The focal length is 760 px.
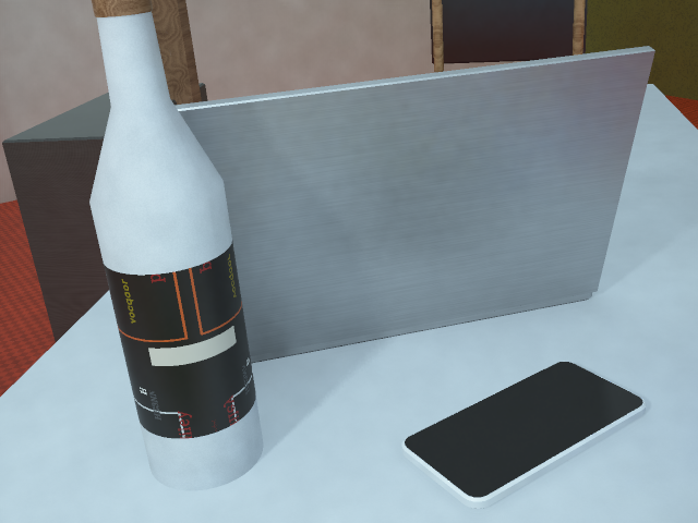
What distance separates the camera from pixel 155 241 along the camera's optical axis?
0.413 meters

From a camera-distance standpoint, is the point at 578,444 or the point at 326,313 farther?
the point at 326,313

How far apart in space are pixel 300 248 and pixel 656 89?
107.4 cm

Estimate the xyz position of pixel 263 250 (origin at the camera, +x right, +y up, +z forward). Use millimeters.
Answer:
(-62, 8, 553)

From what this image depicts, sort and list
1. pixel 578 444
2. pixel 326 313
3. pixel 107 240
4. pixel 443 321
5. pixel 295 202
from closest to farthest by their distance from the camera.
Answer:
1. pixel 107 240
2. pixel 578 444
3. pixel 295 202
4. pixel 326 313
5. pixel 443 321

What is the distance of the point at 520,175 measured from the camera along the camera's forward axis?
57.0 centimetres

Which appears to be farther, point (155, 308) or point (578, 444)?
point (578, 444)

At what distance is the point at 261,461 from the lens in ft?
1.647

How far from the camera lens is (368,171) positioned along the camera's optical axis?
53.4 centimetres

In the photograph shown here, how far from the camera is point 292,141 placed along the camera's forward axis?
50.5 cm

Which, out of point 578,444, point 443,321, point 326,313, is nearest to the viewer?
point 578,444

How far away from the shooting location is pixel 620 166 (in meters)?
0.588

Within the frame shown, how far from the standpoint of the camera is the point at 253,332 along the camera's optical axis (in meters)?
0.599

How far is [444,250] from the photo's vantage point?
59.5cm

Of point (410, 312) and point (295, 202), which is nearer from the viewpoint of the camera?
point (295, 202)

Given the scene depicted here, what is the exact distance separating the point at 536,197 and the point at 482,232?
0.158 ft

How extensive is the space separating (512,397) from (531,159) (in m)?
0.174

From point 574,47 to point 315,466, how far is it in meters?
1.839

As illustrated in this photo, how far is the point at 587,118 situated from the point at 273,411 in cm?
31.1

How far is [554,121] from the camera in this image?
547 mm

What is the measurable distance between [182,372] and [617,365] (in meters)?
0.324

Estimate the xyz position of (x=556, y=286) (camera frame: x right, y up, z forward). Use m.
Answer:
(0.177, -0.021, 0.651)

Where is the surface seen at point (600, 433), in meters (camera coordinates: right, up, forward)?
(0.161, -0.110, 0.490)
